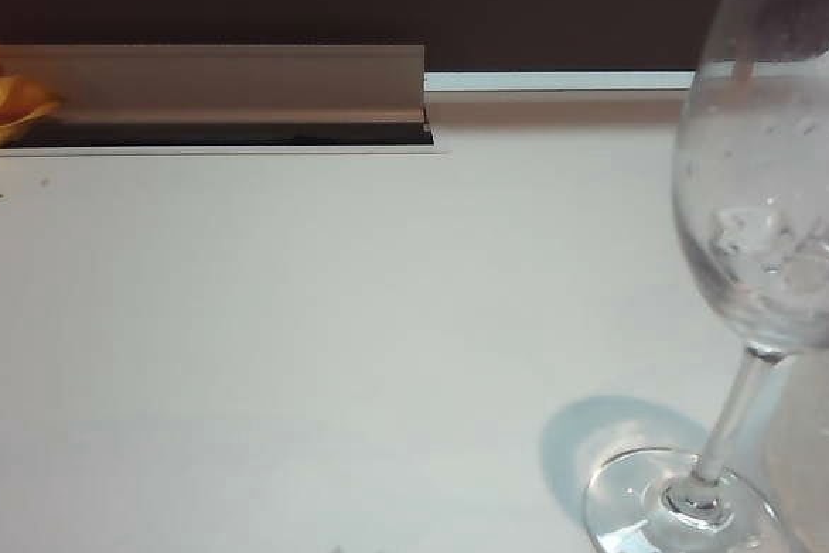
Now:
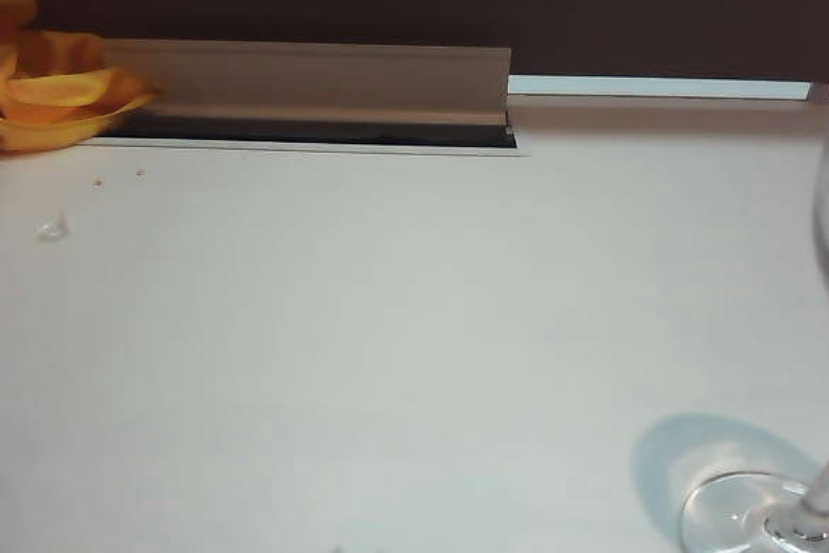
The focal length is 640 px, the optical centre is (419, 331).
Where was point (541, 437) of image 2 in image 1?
[454, 429]
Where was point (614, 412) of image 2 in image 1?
[525, 399]
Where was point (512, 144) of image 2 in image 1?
[430, 141]
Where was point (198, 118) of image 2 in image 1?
[107, 124]
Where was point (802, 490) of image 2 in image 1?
[695, 461]
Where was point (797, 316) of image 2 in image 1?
[697, 297]
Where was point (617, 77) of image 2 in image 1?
[530, 72]
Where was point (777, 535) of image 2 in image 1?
[673, 507]
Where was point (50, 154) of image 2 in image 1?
out of view
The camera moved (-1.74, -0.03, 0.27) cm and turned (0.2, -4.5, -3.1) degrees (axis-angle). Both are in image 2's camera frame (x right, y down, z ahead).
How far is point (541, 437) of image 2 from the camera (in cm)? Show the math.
Match in image 1: (454, 429)
Lens distortion: small
With the camera's turn undone = (454, 429) rotated by (-0.2, 4.5, 3.1) degrees = (499, 435)
Parallax in x = 499 − 541 = -42 px
Pixels from centre = 499 − 419 = 80 px
Depth = (focal length × move right − pixels from centre × move ahead) / parallax = (640 × (-1.74) − 80 × 0.27) / (-42) = (-1113.6 − 21.6) / (-42) = -1135.2 / (-42) = 27.0 cm
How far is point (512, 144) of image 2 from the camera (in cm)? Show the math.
Match in image 1: (430, 141)
Lens distortion: small
With the camera's turn undone = (430, 141) rotated by (-0.2, 4.5, 3.1) degrees = (491, 145)
Parallax in x = 491 − 512 = -21 px
Pixels from centre = 491 − 419 = 72 px
Depth = (focal length × move right − pixels from centre × move ahead) / parallax = (640 × (-1.74) − 72 × 0.27) / (-21) = (-1113.6 − 19.44) / (-21) = -1133.04 / (-21) = 54.0 cm
